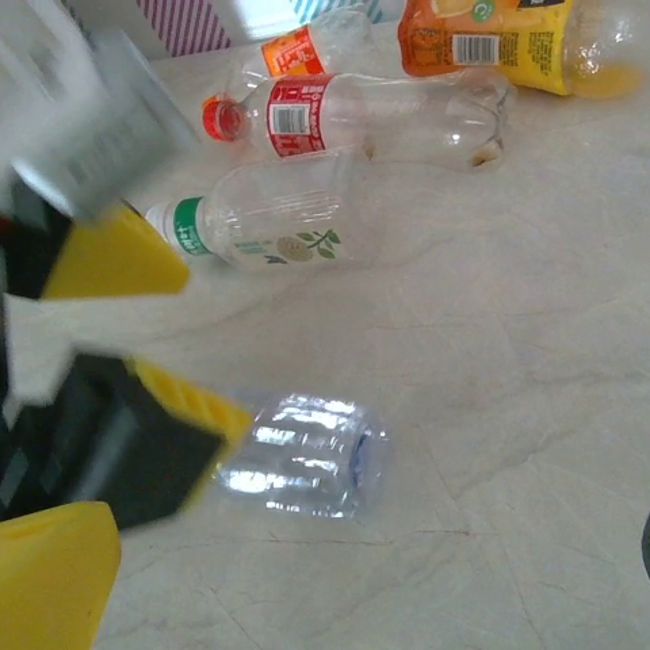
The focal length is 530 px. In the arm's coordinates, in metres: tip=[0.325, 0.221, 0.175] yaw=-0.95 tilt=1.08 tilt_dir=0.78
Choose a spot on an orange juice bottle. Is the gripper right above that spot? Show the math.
Orange juice bottle: pixel (588, 48)
Spot straight below the gripper: (495, 617)
Offset right in the picture ≈ 0.103 m
Offset up in the picture ≈ 0.299 m
Picture right, in the arm's axes = (cos(yaw), sin(yaw)) = (cos(-0.95), sin(-0.95)) = (0.582, -0.813)
Picture up, in the arm's axes = (-sin(yaw), cos(yaw)) = (0.813, 0.582)
Move = offset right * picture right + offset up * picture up = 0.103 * (0.582, -0.813) + 0.299 * (0.813, 0.582) = (0.303, 0.090) m
Goal = tip + move = (0.325, 0.221) + (0.303, 0.090) = (0.628, 0.311) m
Length of the move = sqrt(0.303^2 + 0.090^2) = 0.316 m
Lined up (within 0.02 m)? 0.316 >= 0.02, so no
